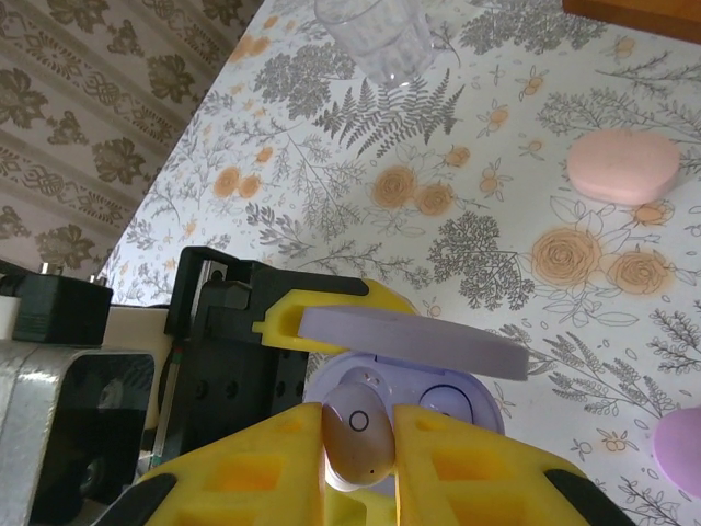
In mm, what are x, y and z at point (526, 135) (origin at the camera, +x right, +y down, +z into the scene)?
(129, -95, 318)

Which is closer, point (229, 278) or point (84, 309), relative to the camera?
point (84, 309)

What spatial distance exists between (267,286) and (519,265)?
7.92 inches

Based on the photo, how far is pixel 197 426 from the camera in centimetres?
14.4

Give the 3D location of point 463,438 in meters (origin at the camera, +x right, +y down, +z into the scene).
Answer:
(0.019, 0.030, 0.073)

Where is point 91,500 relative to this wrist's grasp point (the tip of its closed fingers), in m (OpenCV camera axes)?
(-0.062, 0.019, 0.004)

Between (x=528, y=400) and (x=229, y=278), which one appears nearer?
(x=229, y=278)

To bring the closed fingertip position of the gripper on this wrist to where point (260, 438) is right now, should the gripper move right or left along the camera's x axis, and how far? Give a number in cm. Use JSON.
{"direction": "left", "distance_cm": 1.8}

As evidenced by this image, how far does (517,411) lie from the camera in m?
0.26

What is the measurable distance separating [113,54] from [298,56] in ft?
0.85

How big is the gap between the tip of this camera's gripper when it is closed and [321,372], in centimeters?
4.0

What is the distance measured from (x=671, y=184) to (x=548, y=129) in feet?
0.30

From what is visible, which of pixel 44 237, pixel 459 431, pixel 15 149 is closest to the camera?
pixel 459 431

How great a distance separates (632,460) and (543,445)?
0.141 ft

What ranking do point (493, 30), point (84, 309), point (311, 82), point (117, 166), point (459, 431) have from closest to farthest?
point (459, 431)
point (84, 309)
point (493, 30)
point (311, 82)
point (117, 166)

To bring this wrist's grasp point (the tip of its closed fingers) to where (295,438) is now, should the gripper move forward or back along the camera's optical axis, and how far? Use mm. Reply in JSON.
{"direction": "back", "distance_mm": 19}

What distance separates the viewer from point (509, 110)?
0.33 m

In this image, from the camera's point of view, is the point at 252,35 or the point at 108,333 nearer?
the point at 108,333

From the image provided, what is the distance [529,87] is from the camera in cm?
33.1

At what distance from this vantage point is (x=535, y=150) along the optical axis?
310 mm

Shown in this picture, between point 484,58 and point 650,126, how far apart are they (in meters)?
0.15

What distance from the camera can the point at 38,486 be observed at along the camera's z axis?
8.3cm

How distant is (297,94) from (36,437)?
0.45 m

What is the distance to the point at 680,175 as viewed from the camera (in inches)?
10.09

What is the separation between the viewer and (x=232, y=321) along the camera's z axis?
0.465ft

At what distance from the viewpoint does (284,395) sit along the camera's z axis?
181 mm

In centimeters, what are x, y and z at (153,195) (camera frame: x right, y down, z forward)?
(-26.1, -8.7, 55.6)
